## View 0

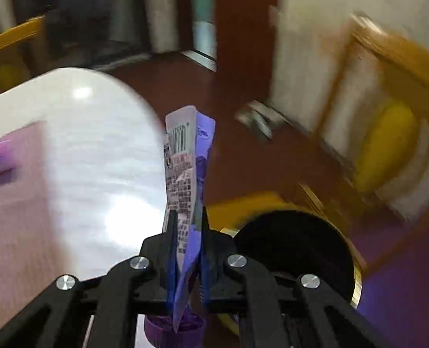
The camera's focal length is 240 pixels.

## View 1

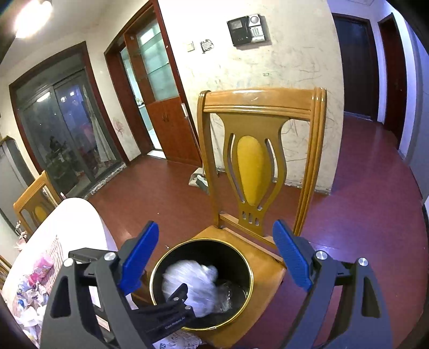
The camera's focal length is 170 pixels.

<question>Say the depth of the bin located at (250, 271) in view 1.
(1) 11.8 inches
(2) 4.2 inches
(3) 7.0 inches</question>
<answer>(1)</answer>
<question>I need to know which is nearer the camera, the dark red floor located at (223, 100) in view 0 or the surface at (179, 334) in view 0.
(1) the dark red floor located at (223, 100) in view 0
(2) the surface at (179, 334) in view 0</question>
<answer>(2)</answer>
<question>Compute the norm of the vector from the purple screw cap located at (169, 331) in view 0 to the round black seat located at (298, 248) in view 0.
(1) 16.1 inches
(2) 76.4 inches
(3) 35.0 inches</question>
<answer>(1)</answer>
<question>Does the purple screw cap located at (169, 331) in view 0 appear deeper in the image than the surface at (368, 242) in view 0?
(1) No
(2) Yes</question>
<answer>(1)</answer>
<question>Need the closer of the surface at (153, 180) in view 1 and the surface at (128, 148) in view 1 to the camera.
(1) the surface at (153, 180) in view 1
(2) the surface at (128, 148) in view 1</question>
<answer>(1)</answer>
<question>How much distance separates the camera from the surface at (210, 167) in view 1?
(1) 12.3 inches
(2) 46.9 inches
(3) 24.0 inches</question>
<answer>(3)</answer>
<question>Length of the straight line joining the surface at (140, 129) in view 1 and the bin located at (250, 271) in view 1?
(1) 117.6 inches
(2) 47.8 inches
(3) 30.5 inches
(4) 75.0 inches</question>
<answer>(1)</answer>
